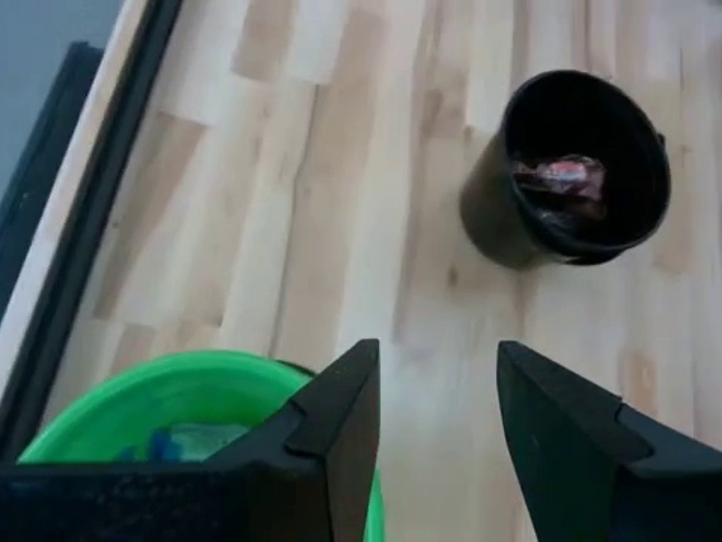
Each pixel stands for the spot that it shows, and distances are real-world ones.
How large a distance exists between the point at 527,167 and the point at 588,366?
189 mm

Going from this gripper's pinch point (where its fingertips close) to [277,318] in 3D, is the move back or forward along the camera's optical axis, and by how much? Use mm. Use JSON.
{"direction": "forward", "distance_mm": 276}

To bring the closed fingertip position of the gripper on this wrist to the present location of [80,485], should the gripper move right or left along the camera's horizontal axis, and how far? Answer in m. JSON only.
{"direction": "left", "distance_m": 0.038}

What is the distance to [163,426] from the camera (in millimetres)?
312

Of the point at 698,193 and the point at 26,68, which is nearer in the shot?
the point at 698,193

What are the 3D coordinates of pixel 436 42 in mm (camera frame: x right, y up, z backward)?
(78, 231, -489)

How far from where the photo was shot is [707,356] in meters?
0.460

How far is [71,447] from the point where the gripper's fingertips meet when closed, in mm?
204

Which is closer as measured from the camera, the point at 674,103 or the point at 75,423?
the point at 75,423

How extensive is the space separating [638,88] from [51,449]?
0.623 metres

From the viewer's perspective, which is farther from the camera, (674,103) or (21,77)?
(21,77)

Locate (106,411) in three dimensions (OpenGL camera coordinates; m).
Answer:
(-0.119, -0.066, -0.237)

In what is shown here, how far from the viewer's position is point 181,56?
1.399 ft

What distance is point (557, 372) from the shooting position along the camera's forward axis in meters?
0.084

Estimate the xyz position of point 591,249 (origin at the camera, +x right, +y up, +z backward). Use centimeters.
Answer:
(16.0, 1.5, -32.5)

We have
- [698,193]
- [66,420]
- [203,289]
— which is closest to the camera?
[66,420]

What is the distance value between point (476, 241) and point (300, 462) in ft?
1.281

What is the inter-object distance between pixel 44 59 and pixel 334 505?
154.4cm

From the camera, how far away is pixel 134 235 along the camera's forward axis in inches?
14.95

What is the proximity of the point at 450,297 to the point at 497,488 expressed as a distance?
160 millimetres

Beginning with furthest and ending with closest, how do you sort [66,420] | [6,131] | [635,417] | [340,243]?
[6,131] > [340,243] > [66,420] > [635,417]

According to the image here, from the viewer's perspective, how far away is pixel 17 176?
0.706m

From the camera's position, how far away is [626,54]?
54.5 centimetres

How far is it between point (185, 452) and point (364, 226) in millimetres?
218

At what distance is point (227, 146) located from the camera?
1.357 ft

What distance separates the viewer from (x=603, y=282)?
45.7 cm

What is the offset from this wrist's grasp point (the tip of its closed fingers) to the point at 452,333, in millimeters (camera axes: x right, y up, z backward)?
(60, -33, -303)
